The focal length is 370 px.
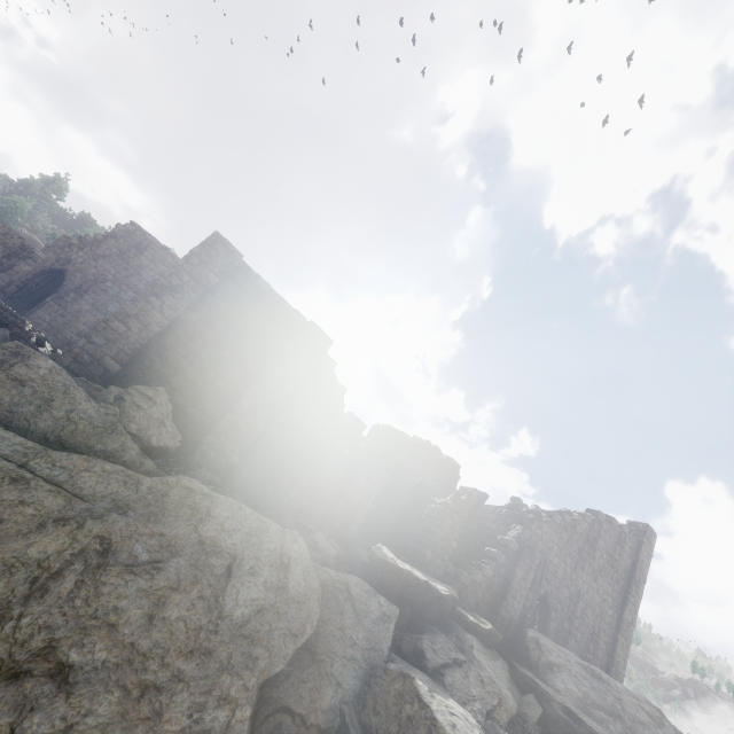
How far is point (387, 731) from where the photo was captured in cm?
738

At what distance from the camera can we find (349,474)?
1509 centimetres

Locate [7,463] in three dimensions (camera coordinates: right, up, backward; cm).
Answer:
(-693, -187, -707)

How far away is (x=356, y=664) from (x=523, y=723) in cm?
789

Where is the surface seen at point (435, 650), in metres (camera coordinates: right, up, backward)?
(1.96, -8.15, -10.53)

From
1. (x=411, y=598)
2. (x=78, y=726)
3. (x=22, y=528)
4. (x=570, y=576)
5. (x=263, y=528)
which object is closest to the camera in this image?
(x=78, y=726)

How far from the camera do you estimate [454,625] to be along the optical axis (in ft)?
42.2

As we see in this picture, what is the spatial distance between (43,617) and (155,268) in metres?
25.8

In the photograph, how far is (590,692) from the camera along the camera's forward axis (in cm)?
1461

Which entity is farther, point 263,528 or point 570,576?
point 570,576

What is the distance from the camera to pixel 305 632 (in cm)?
783

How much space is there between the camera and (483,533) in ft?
69.7

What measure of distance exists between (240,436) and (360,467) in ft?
16.1

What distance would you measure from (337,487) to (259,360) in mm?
5818

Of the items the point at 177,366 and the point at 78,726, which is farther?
the point at 177,366

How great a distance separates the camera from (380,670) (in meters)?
8.45

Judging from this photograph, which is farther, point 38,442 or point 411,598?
point 411,598

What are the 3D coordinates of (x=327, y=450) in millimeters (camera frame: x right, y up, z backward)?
(-1566, -3290, -14523)

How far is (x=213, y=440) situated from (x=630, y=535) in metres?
25.7

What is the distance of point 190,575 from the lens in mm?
7422

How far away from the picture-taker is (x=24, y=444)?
7555 millimetres

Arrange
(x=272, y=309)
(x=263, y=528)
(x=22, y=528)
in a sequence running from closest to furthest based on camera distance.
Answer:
(x=22, y=528)
(x=263, y=528)
(x=272, y=309)

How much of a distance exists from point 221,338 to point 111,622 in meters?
8.79
